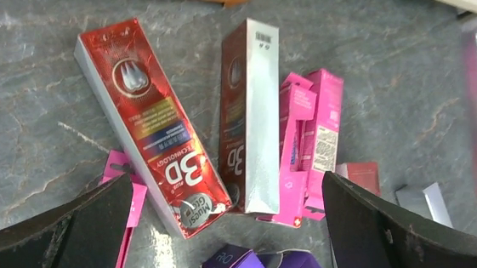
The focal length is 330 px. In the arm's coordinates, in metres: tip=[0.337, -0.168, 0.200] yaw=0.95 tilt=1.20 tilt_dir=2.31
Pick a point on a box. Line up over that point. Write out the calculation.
Box: at (127, 80)
Going straight down, the gripper lands at: (143, 205)
Offset right in the image ≈ -0.023 m
Offset up in the image ≈ 0.105 m
Image right, in the arm's axes = (cos(yaw), sin(yaw)) = (cos(0.95), sin(0.95)) = (0.582, 0.813)
Image up, in the arm's axes = (-sin(yaw), cos(yaw)) = (-0.813, 0.582)
Move = offset right × image right + offset up × image up = -0.023 × (0.582, 0.813) + 0.105 × (-0.813, 0.582) = (-0.099, 0.042) m
Goal = tip + move = (0.337, -0.168) + (-0.099, 0.042) = (0.238, -0.126) m
Distance to move = √((-0.099)² + 0.042²) = 0.108 m
Lined up before moving (within 0.02 m)? 0.108 ≥ 0.02, so no
